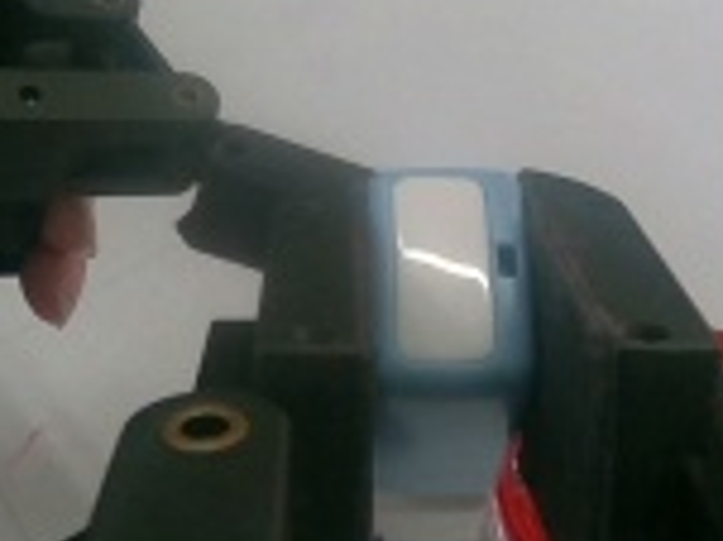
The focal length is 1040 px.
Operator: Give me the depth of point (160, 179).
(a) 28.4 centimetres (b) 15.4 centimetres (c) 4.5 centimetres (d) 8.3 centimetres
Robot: (b) 15.4 centimetres
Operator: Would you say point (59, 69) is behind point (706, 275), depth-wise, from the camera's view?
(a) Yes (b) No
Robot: (b) No
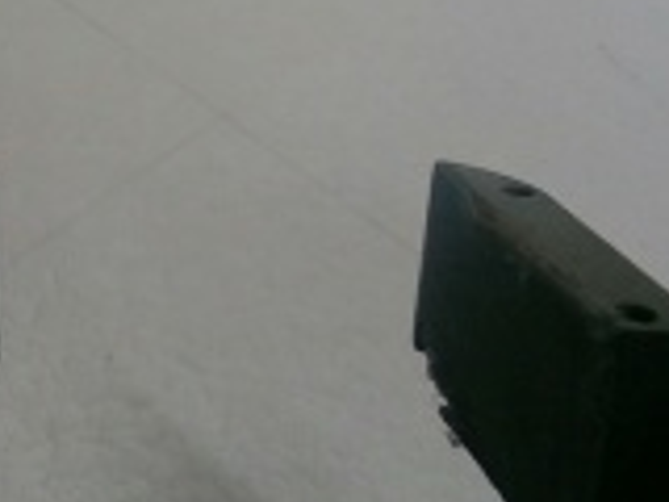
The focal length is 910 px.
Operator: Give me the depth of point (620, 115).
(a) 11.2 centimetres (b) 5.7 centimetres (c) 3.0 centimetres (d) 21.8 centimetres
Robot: (d) 21.8 centimetres
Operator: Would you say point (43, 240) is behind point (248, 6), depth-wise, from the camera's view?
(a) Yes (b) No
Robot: (b) No
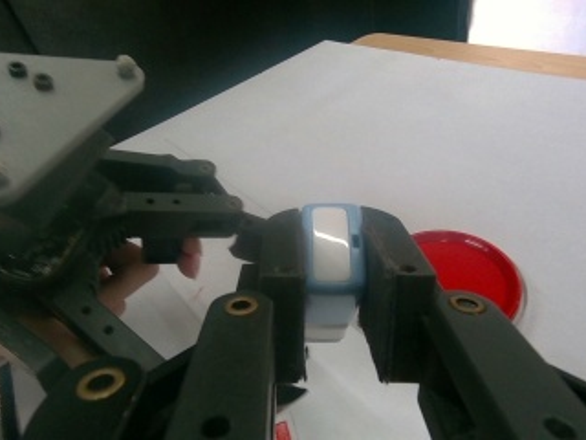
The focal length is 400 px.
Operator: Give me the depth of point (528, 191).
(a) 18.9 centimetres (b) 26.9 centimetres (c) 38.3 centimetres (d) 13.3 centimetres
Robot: (b) 26.9 centimetres
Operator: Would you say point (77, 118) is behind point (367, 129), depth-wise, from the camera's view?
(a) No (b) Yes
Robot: (a) No
